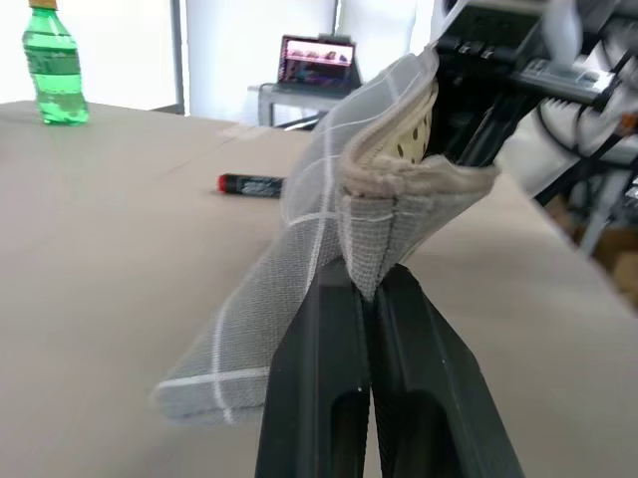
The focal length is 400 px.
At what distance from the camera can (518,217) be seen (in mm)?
388

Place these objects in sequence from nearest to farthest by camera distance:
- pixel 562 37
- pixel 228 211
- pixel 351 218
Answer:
pixel 351 218 < pixel 562 37 < pixel 228 211

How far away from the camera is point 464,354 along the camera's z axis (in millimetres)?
65

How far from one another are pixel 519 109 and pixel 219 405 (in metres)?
0.159

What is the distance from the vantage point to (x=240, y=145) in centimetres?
54.1

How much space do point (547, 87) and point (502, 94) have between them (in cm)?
1.7

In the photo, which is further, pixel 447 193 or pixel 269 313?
pixel 269 313

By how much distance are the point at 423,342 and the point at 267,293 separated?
4.8 cm

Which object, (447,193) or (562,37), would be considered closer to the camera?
(447,193)

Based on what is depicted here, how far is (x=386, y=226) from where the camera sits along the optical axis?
71 millimetres

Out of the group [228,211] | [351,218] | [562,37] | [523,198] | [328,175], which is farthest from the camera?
[523,198]

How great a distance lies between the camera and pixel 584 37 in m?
0.184

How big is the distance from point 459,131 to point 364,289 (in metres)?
0.128

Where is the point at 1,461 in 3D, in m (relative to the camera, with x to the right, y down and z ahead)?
(-0.106, 0.074, 0.129)

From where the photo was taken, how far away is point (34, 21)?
498 mm

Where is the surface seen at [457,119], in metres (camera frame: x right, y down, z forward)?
(0.062, -0.055, 0.177)

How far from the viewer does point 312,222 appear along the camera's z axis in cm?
11.2

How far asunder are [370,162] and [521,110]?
0.402 ft

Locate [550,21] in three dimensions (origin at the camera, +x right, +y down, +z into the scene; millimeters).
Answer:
(95, -90, 159)

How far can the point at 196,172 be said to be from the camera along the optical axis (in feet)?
1.384

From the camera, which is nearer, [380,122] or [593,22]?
[380,122]

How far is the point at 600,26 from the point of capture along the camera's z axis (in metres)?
0.187

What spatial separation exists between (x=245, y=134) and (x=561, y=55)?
492mm
